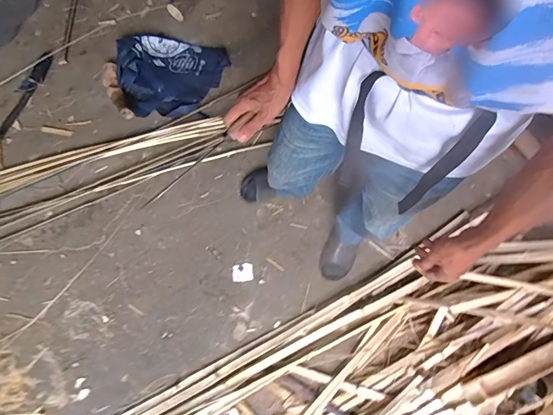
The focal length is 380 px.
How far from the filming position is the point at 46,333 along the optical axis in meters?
1.256

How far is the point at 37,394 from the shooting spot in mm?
1199

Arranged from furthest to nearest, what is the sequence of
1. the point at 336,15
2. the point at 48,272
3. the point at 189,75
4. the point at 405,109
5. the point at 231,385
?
1. the point at 189,75
2. the point at 48,272
3. the point at 231,385
4. the point at 405,109
5. the point at 336,15

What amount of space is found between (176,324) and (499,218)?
41.61 inches

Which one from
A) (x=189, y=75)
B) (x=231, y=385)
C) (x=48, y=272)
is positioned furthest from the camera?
(x=189, y=75)

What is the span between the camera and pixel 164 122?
1.454 m

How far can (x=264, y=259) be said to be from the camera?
1.323m

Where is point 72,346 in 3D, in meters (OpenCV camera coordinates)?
(-0.655, 0.443, 1.239)

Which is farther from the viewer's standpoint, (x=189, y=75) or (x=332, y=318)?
(x=189, y=75)

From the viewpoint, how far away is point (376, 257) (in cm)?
133.0

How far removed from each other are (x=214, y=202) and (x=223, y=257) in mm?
205

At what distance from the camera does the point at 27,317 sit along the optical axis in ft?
4.154

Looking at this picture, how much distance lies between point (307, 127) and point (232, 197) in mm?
754

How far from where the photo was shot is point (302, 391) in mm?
1181

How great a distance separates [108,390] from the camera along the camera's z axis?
3.929ft

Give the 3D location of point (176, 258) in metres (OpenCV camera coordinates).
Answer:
(-0.349, 0.176, 1.330)

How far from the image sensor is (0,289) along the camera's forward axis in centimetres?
128.8

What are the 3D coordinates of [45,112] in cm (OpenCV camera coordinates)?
(-91.3, -37.6, 148.9)

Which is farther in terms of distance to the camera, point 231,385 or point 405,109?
point 231,385

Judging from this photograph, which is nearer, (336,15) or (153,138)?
(336,15)

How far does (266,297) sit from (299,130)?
2.451 feet

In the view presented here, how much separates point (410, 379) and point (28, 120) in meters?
1.651

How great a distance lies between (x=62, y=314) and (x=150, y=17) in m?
1.229
